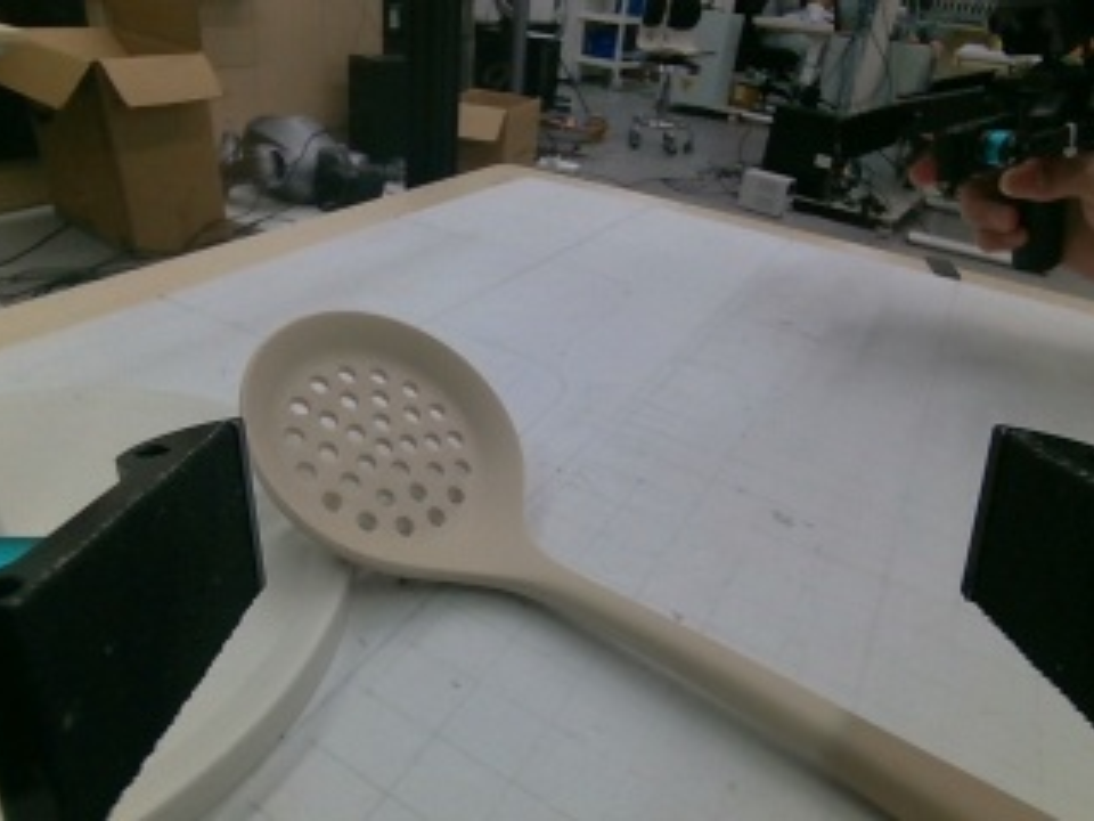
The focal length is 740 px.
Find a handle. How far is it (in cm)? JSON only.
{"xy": [911, 781], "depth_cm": 18.5}
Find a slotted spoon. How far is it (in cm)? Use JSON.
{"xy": [384, 436], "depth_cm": 25.6}
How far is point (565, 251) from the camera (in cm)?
53.3
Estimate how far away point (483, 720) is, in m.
0.199
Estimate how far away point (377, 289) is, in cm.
44.1
